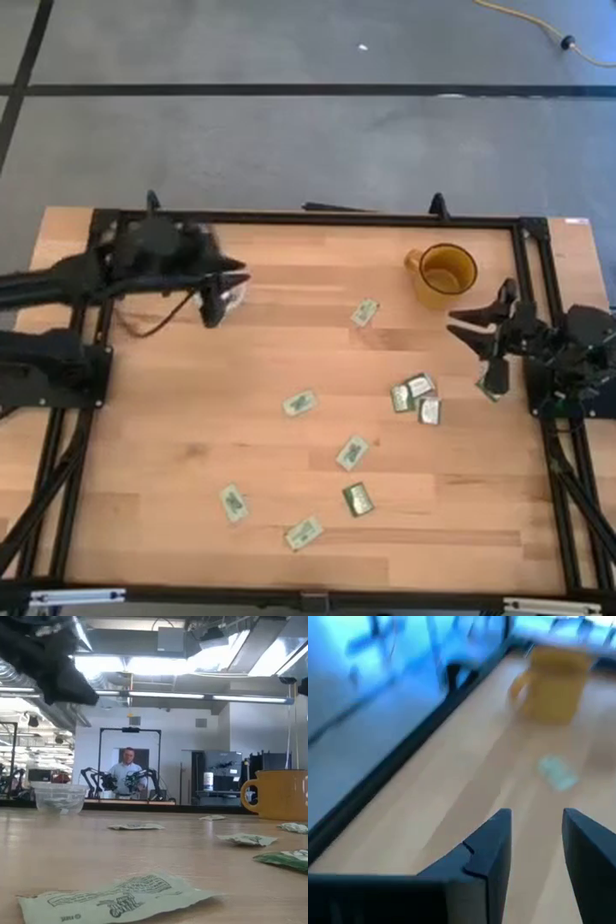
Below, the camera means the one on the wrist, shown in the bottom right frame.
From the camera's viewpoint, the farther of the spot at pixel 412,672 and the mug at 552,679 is the spot at pixel 412,672.
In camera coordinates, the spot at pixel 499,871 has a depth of 73 mm.
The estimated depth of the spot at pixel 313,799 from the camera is 1505 mm.
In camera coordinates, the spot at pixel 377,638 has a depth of 2800 mm.
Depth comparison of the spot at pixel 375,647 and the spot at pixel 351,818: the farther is the spot at pixel 375,647.
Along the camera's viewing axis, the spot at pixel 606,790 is 360 mm out.
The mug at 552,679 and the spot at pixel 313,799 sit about 1432 mm from each other.
